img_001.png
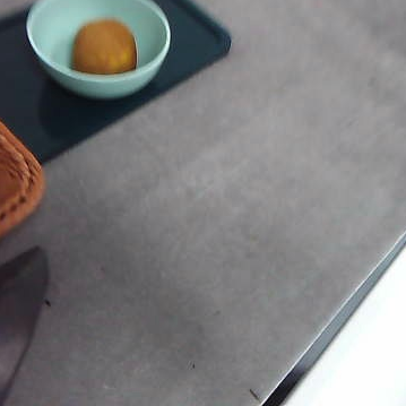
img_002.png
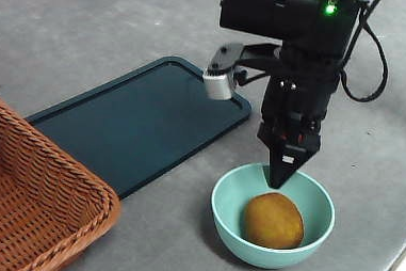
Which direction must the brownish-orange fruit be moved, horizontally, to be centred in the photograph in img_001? right
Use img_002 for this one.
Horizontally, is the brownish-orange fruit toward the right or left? right
